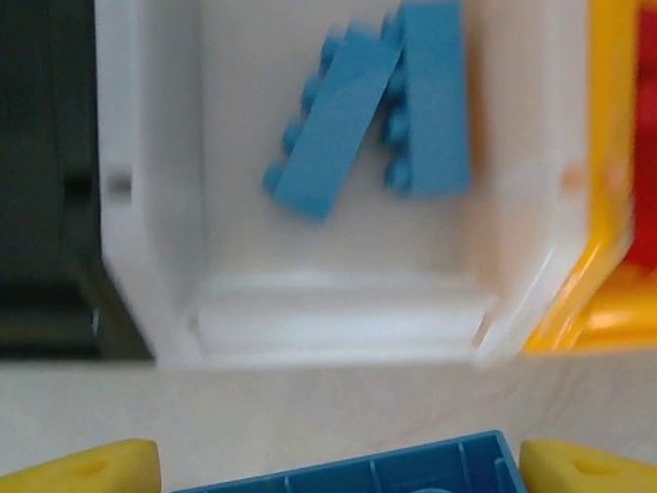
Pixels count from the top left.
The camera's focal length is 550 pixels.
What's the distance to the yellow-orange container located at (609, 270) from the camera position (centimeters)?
~14.6 centimeters
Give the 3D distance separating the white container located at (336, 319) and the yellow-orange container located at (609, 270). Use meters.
~0.079 meters
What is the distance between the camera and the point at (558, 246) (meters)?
~0.140 meters
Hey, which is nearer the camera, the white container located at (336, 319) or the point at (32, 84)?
the white container located at (336, 319)
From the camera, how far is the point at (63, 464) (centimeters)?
~7.9 centimeters
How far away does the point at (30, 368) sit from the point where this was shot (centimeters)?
~21.2 centimeters
